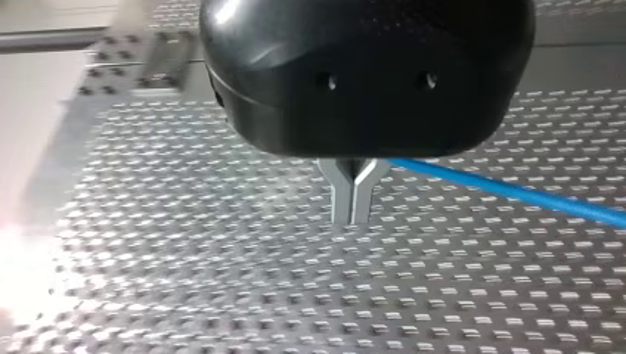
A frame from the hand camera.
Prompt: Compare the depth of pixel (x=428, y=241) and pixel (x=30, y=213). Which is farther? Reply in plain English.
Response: Between pixel (x=428, y=241) and pixel (x=30, y=213), the one lying at greater depth is pixel (x=30, y=213).

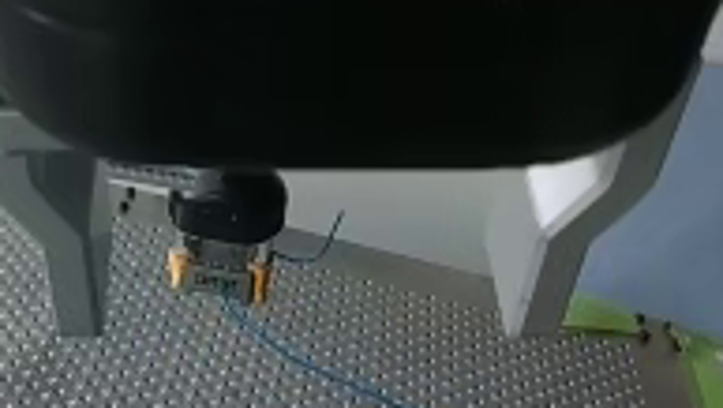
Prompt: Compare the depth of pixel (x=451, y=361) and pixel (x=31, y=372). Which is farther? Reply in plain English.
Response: Between pixel (x=451, y=361) and pixel (x=31, y=372), the one lying at greater depth is pixel (x=451, y=361).

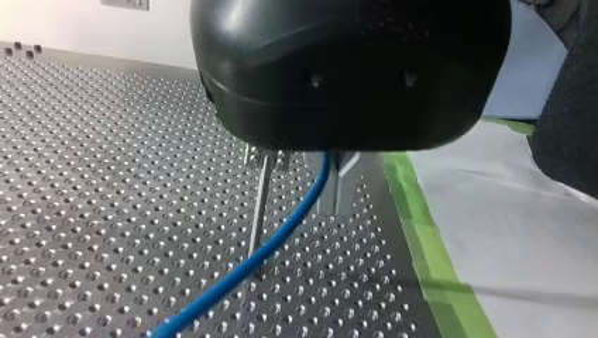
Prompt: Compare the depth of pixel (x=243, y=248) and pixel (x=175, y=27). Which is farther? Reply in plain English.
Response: Between pixel (x=243, y=248) and pixel (x=175, y=27), the one lying at greater depth is pixel (x=175, y=27).

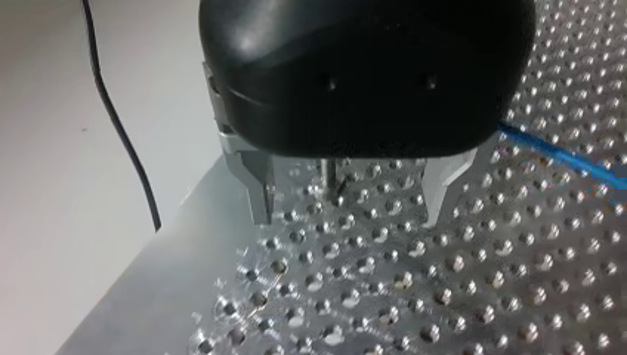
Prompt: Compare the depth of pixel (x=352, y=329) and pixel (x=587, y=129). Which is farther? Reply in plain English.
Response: Between pixel (x=352, y=329) and pixel (x=587, y=129), the one lying at greater depth is pixel (x=587, y=129).

